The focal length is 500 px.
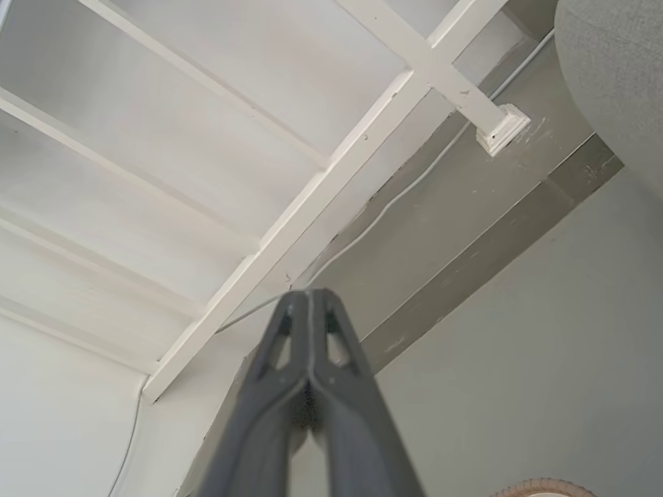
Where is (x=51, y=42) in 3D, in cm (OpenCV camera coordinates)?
(-49.3, -36.6, 84.1)

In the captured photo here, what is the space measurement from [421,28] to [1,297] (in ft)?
2.98

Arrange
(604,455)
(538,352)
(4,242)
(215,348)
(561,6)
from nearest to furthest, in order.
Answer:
(561,6)
(604,455)
(538,352)
(4,242)
(215,348)

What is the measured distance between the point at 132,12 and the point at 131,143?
24.0 centimetres

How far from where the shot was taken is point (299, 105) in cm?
95.5

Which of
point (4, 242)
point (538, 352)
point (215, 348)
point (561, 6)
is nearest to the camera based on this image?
point (561, 6)

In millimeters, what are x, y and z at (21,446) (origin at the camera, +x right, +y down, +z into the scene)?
(-589, 378, 878)

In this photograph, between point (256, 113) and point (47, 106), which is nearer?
point (256, 113)

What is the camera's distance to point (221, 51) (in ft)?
2.91

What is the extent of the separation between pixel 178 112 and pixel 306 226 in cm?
36.0

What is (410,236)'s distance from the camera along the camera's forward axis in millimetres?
826

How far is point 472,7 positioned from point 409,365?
511 mm

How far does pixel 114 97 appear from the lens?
90.6cm

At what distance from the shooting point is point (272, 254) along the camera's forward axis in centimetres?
82.8

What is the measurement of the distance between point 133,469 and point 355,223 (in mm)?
695

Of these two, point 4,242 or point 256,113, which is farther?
point 4,242

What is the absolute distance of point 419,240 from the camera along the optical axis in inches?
31.54

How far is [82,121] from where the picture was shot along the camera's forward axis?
920 mm

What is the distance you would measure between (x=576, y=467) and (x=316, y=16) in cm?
77.7

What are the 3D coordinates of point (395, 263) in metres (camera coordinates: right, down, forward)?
(0.105, 0.026, 0.820)

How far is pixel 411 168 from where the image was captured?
942 millimetres

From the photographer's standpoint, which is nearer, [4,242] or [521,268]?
[521,268]

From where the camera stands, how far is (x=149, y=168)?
0.99 meters
